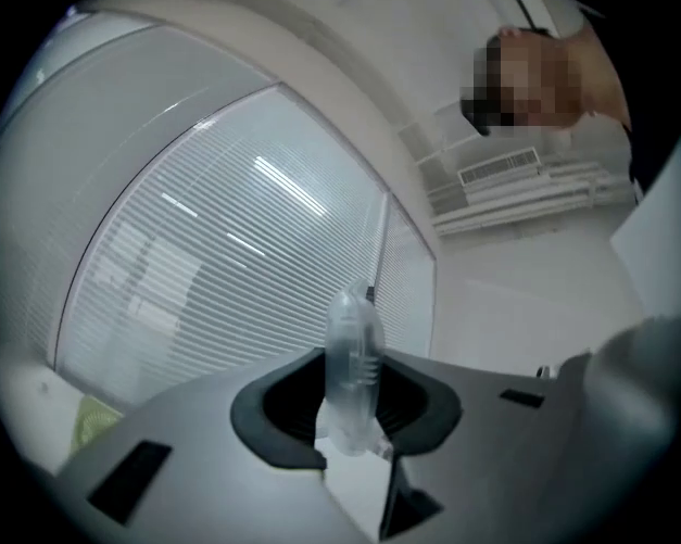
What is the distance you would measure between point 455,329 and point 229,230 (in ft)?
6.382

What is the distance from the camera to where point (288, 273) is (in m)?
0.547

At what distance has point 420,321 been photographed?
4.141 ft

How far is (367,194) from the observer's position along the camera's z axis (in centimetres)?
93.0

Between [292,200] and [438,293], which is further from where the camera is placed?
[438,293]

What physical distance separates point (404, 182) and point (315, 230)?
1.137 metres

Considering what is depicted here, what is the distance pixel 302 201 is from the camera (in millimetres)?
612

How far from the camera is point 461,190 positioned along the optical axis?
158.9cm

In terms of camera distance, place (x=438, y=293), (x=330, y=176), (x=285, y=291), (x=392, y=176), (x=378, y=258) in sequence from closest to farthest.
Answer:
(x=285, y=291), (x=330, y=176), (x=378, y=258), (x=392, y=176), (x=438, y=293)

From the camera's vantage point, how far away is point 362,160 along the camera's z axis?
925 millimetres

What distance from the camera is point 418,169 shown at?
1.731 m

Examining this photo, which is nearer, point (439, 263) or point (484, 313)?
point (484, 313)

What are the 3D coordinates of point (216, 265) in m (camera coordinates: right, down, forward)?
(-0.344, -0.018, 0.394)

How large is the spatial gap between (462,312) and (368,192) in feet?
4.978

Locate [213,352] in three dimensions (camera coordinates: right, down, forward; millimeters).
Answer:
(-348, 220, 356)

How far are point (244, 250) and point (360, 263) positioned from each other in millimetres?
525

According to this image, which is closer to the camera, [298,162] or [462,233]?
[298,162]

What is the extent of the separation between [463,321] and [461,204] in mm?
1430

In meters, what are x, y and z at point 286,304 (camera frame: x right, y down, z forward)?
(-0.182, 0.110, 0.529)

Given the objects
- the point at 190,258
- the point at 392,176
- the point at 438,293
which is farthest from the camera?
the point at 438,293

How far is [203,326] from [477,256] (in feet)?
7.636

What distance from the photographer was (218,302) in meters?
0.388

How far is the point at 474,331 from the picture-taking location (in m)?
1.300
